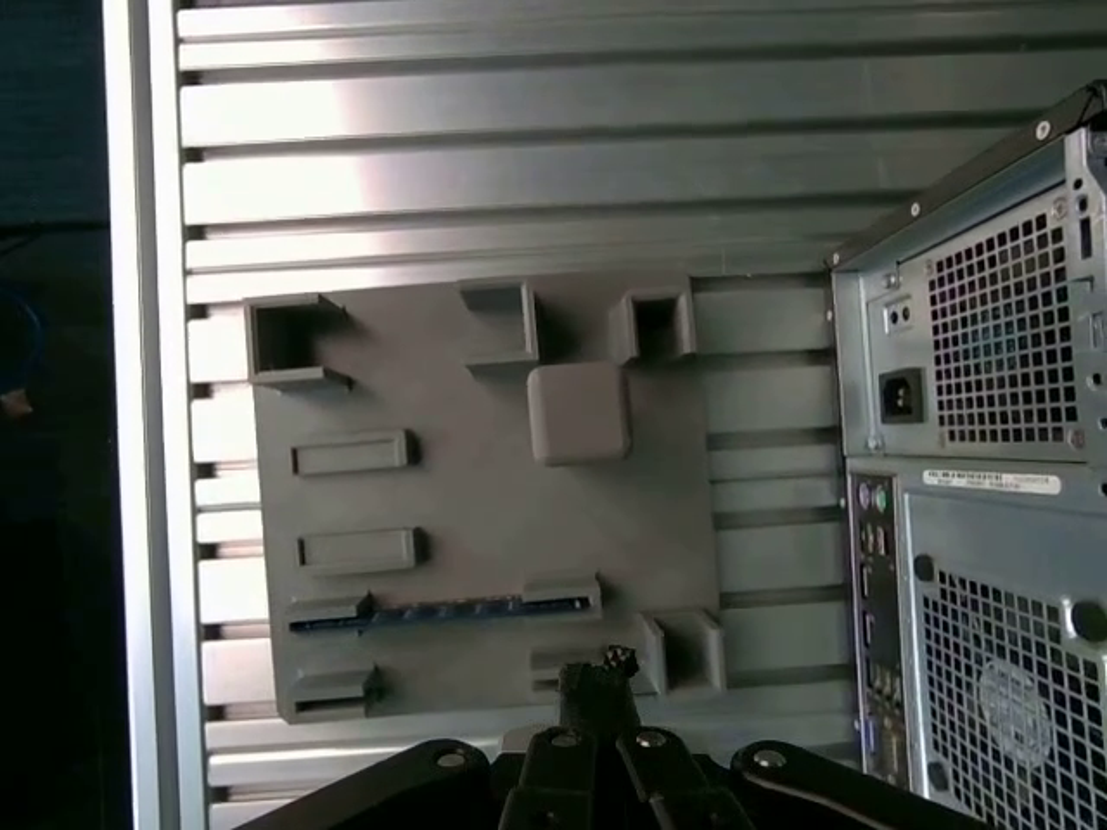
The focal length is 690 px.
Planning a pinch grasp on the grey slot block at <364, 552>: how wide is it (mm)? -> 19
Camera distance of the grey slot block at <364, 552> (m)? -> 0.321
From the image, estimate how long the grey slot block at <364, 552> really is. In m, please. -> 0.057
